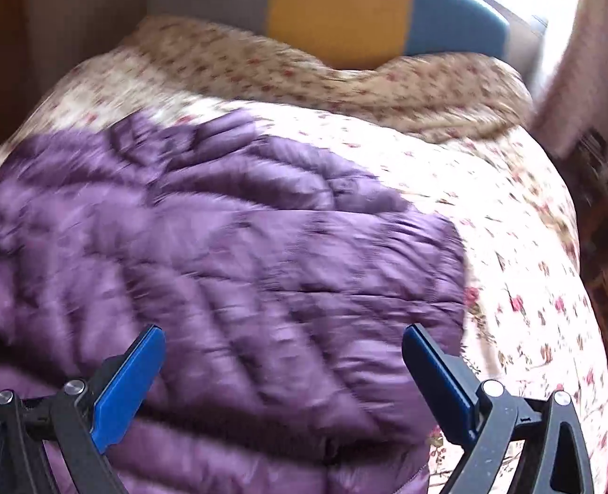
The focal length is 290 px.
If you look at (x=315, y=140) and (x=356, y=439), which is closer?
(x=356, y=439)

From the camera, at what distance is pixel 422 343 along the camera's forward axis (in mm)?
93

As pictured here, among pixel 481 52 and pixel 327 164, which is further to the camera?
pixel 481 52

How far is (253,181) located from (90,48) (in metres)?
1.223

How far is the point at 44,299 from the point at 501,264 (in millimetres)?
429

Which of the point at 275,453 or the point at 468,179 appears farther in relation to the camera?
the point at 468,179

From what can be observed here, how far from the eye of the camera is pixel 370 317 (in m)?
0.160

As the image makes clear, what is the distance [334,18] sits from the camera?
0.593m

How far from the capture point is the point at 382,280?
175mm

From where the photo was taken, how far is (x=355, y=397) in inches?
5.33

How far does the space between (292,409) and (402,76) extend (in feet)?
2.686

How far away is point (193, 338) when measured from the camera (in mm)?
139

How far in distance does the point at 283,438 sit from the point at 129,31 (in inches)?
40.73

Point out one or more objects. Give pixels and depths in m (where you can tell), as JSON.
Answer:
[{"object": "rumpled floral quilt", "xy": [330, 78], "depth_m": 0.631}, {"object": "jacket", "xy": [212, 252]}]

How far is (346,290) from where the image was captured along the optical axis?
0.169 metres

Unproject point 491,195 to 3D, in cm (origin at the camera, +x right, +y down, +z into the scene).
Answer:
(33.9, -9.2, 43.7)

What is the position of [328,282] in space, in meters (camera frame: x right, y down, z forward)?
(0.015, 0.021, 0.171)

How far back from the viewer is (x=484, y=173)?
508 mm
